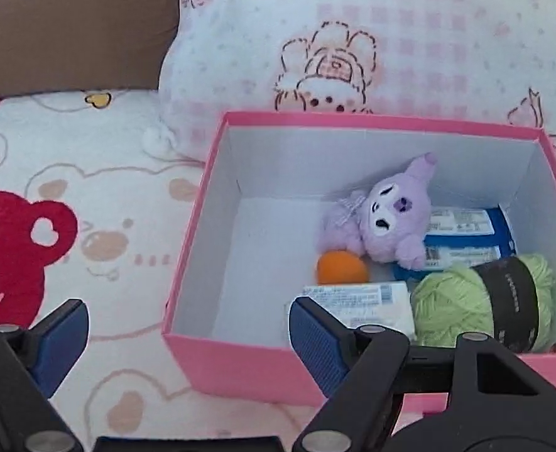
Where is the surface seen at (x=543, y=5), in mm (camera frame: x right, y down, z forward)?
(248, -187, 340)

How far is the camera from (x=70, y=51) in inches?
18.89

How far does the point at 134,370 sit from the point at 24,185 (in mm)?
250

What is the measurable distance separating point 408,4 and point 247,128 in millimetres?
183

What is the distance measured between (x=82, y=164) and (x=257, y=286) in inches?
9.37

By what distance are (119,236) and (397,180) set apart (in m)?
0.245

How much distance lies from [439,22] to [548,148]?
0.465 ft

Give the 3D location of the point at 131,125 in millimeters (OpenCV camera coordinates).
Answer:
(-159, -111, 491)

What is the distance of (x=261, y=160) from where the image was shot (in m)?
0.390

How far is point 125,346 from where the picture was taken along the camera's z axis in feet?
1.128

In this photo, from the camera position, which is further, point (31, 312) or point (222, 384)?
point (31, 312)

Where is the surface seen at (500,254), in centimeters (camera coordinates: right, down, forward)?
(18.5, 2.5, 35.9)

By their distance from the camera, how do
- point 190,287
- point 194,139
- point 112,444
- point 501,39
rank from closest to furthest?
point 112,444, point 190,287, point 501,39, point 194,139

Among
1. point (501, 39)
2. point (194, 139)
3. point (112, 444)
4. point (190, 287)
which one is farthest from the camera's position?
point (194, 139)

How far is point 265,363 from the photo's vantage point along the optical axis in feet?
0.837

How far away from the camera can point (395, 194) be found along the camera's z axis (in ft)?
1.149

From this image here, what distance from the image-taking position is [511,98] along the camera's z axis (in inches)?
14.61

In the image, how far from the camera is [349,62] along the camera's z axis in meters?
0.390

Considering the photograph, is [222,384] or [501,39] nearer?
[222,384]

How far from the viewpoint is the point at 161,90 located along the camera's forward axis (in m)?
0.445

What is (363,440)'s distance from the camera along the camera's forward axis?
0.062 metres

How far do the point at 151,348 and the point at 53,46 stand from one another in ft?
1.213

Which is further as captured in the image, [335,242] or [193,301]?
[335,242]
